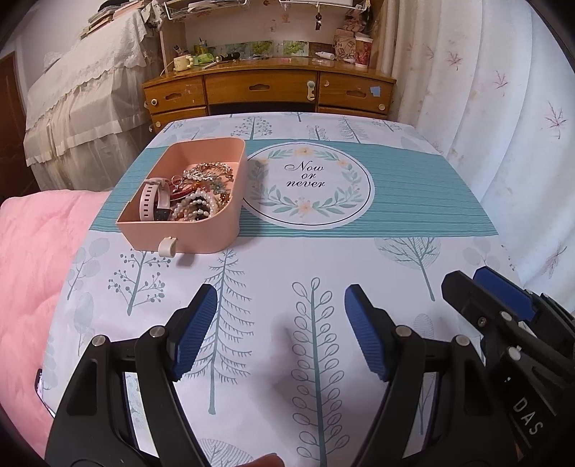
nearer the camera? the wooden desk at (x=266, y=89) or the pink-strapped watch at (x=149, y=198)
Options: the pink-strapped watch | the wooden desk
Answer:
the pink-strapped watch
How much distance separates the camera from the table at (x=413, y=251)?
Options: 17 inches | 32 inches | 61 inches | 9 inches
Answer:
9 inches
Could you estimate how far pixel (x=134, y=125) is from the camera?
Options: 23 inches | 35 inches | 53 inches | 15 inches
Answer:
35 inches
